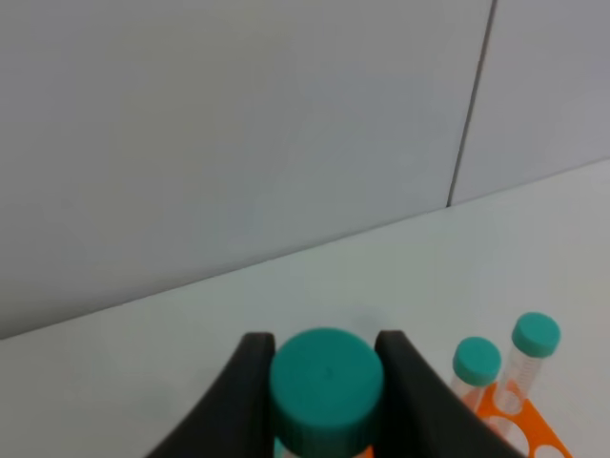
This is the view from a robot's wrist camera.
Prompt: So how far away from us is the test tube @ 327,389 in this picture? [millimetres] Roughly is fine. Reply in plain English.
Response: From the lens, the test tube @ 327,389 is about 98 millimetres away.

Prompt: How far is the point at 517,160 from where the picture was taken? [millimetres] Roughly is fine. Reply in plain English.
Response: In camera coordinates, the point at 517,160 has a depth of 557 millimetres.

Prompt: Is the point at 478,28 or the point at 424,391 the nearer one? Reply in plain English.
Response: In this photo, of the point at 478,28 and the point at 424,391, the one closer to the camera is the point at 424,391.

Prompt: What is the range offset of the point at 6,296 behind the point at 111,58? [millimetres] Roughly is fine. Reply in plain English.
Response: The point at 6,296 is farther from the camera than the point at 111,58 by 76 millimetres.

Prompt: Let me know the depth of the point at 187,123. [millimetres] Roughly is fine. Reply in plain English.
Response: The distance from the camera to the point at 187,123 is 378 millimetres.

